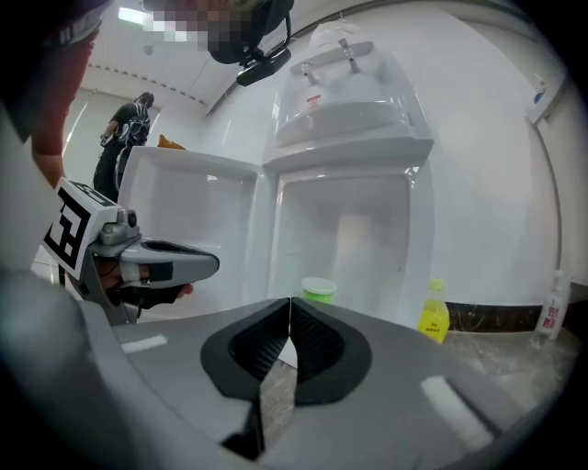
In the real scene, pixel (288, 262) and the cup at (319, 291) are separated by 9.6 cm, point to point.
Measured from the camera, pixel (343, 211) sits behind pixel (381, 290) by 7.1 cm.
The z-distance from the camera to pixel (375, 264) is 29.8 cm.
From the lens, pixel (283, 208) is about 27.9 cm away.
Of the cup at (319, 291) and pixel (354, 304), the camera is closer to the cup at (319, 291).
Taking pixel (382, 184) as the reference, pixel (288, 262) is farther away by 10.3 cm.
